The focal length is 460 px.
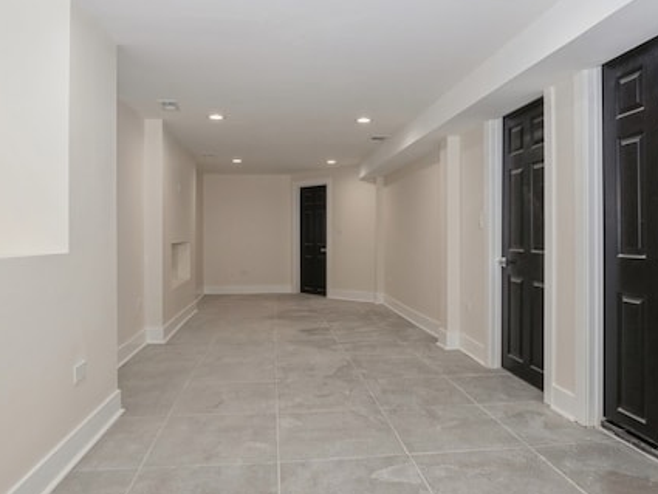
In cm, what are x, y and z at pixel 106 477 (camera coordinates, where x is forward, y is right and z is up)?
(219, -105, -109)

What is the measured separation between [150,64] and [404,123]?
278 centimetres

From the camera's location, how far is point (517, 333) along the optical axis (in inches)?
149

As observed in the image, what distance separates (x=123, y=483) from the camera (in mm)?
2141

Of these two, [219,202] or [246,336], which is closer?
[246,336]

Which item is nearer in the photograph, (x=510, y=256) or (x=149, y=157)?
(x=510, y=256)

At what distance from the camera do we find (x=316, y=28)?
8.76 ft

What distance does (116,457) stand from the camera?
7.86 feet

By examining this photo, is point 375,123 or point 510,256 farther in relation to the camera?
point 375,123

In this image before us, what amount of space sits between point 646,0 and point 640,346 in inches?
66.5

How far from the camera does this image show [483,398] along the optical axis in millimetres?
3281

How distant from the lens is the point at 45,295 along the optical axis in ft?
6.98

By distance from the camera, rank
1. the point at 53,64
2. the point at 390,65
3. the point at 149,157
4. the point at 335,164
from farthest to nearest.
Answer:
the point at 335,164, the point at 149,157, the point at 390,65, the point at 53,64

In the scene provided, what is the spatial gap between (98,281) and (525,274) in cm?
306

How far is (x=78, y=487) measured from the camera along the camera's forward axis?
2.11m

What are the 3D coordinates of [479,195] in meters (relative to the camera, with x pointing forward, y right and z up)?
(4.30, 1.41, 0.48)

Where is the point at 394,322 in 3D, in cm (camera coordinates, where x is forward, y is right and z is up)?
(624, 88, -102)

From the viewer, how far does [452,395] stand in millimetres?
3346

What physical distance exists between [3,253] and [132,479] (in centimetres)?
125

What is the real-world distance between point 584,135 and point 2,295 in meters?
3.08

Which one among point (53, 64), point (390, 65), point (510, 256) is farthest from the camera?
point (510, 256)

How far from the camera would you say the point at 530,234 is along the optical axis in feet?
11.6

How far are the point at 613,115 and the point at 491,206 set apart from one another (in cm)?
148
